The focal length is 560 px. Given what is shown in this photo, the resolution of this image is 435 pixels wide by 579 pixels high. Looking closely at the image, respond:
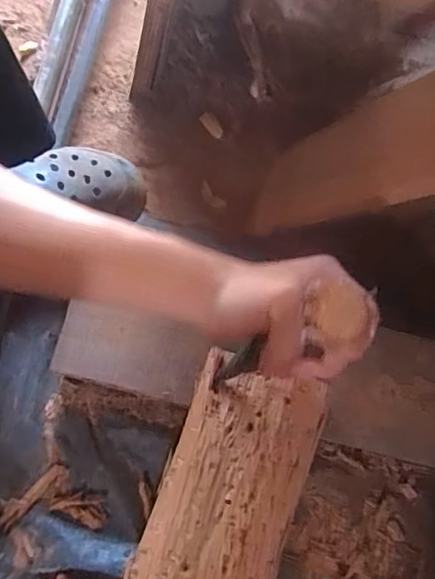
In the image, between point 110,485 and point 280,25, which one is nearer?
point 110,485

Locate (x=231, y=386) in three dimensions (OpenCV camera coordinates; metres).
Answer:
(0.011, 0.080, 0.472)

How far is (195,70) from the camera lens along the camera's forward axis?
2.321 ft

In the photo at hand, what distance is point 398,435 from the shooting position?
0.535m

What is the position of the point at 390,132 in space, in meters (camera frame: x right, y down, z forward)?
(0.143, -0.132, 0.454)

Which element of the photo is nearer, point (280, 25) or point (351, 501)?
point (351, 501)

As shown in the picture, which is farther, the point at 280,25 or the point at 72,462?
the point at 280,25

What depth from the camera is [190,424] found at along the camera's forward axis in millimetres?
478

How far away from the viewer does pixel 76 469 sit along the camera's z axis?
1.865ft

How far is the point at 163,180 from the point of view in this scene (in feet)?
2.195

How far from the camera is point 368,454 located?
57.7 centimetres

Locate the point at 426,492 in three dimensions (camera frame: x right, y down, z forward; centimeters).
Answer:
(21.0, 20.3, 57.2)

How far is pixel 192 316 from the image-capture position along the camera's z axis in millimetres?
351

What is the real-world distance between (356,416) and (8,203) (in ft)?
1.234

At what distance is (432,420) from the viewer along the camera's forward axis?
52.8cm

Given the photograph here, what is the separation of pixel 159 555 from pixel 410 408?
0.259 meters

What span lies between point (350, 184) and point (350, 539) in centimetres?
34.8

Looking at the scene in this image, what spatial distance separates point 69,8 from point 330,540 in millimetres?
690

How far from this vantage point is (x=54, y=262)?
1.063 feet

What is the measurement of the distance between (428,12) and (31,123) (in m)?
0.445

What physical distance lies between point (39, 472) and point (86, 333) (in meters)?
0.153
